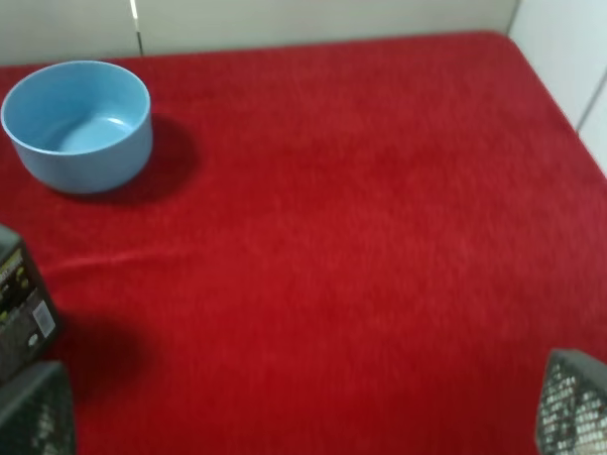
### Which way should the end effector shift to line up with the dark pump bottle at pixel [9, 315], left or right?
left

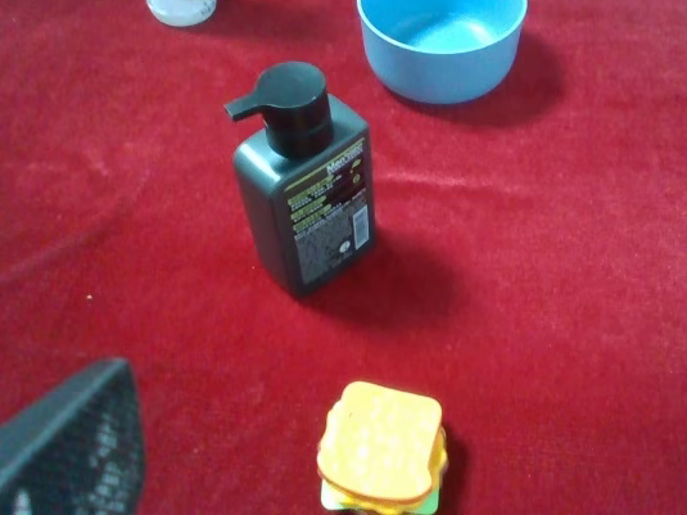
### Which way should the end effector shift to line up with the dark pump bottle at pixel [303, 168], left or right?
left

